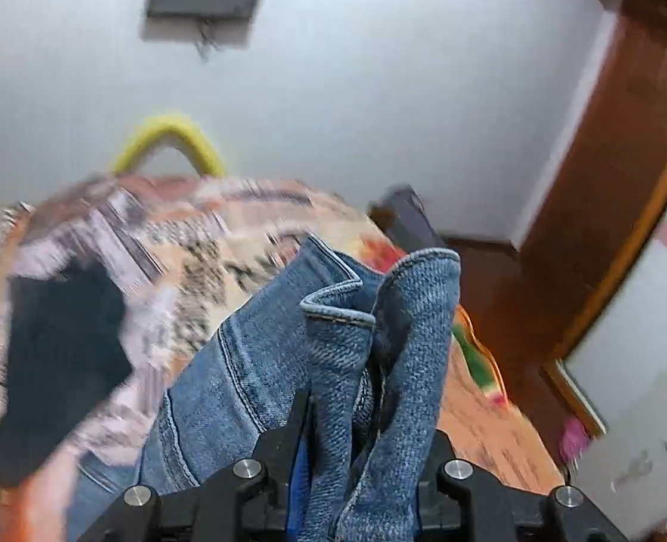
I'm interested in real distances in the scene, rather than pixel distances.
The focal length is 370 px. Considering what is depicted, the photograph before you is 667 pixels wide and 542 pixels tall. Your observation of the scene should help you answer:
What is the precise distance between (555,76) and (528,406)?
1813 millimetres

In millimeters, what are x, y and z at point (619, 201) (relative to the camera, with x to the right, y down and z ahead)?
(1509, -422, 1499)

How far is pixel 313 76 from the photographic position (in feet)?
4.419

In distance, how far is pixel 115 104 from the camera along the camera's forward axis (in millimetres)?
1129

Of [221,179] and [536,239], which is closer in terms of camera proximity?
[221,179]

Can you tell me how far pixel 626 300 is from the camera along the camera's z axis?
1.023 metres

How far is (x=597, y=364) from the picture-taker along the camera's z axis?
3.670 feet

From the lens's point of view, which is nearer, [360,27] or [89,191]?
[89,191]

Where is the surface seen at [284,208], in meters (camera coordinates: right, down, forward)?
(-0.100, -0.127, 0.732)

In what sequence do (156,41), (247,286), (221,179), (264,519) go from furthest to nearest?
1. (156,41)
2. (221,179)
3. (247,286)
4. (264,519)

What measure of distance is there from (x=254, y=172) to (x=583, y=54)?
2053 millimetres

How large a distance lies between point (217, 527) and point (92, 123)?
1.557 meters

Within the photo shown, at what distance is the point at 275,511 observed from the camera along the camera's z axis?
0.206ft

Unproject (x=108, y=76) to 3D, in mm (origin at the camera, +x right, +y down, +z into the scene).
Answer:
(-855, -759, 1050)

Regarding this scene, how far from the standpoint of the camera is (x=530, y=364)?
1416 millimetres

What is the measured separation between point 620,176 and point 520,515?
2.152m

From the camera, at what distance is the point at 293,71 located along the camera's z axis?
1311 mm

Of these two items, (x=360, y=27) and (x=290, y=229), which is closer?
(x=290, y=229)

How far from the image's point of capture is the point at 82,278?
1.530 ft

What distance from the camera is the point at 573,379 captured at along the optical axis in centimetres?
123.1

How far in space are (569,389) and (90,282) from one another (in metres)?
1.601

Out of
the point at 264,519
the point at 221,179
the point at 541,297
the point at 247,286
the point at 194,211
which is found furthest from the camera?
the point at 541,297

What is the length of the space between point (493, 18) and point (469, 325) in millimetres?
1644
